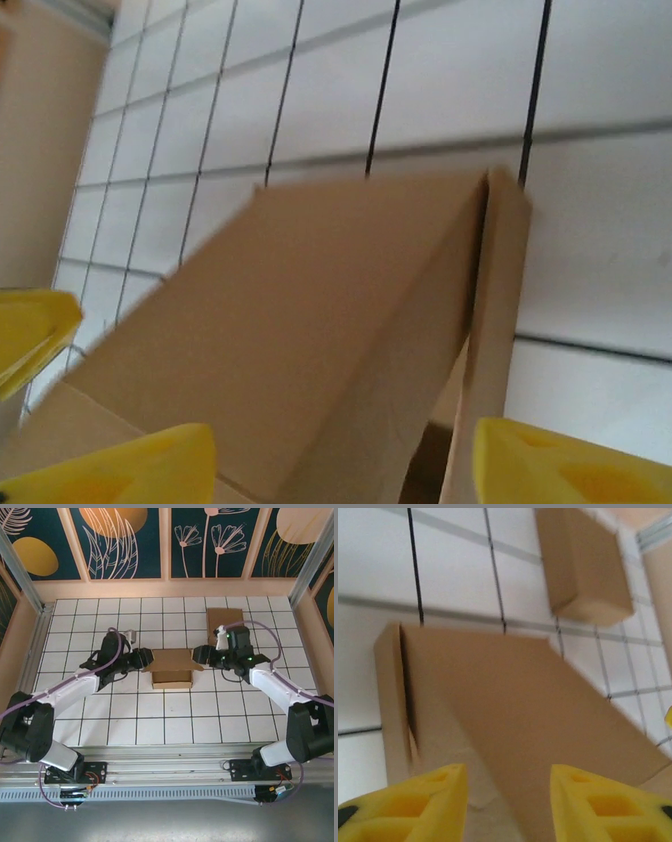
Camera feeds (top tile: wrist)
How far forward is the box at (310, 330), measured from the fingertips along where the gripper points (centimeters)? about 6.8 cm
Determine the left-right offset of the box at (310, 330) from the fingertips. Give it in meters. left by 0.010 m
